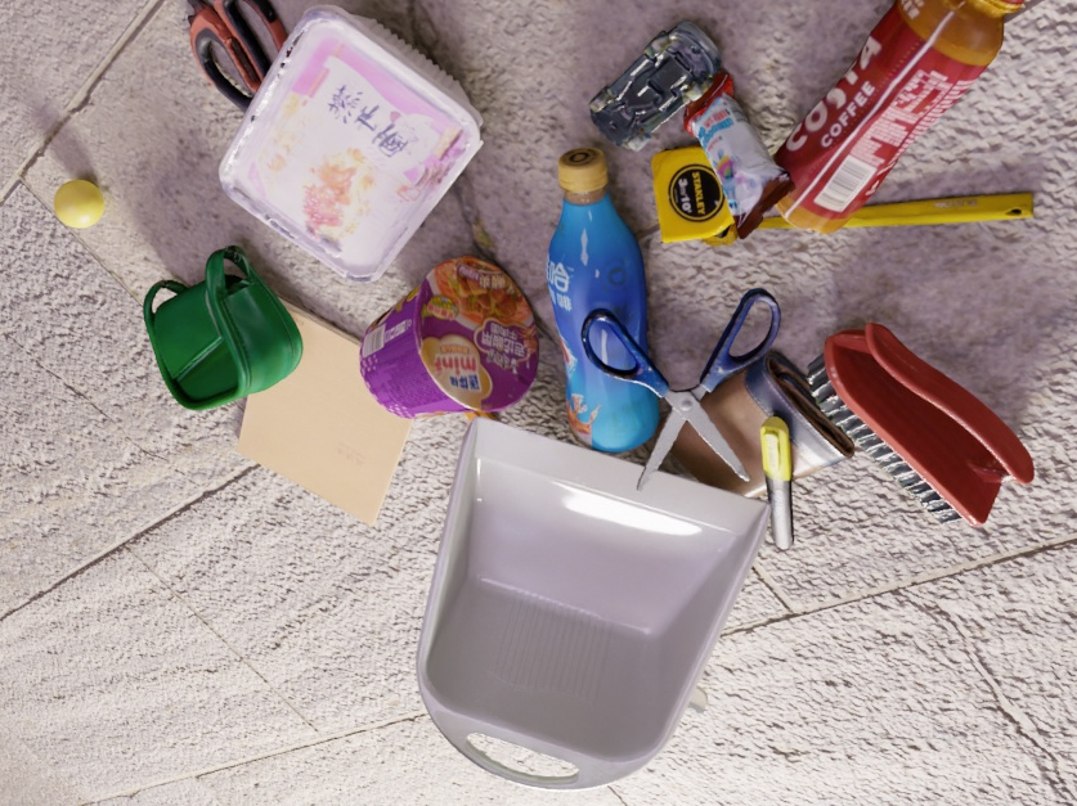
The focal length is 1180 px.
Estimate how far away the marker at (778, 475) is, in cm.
80.9
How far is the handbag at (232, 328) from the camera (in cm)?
97.1
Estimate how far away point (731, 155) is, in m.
0.664
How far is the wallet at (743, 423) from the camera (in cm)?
82.3
